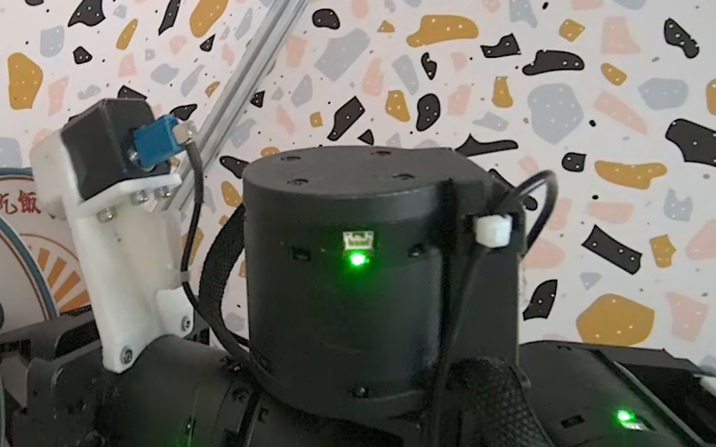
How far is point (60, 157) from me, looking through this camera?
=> 205 millimeters.
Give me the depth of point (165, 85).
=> 703 millimeters.
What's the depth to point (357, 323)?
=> 163 millimeters.
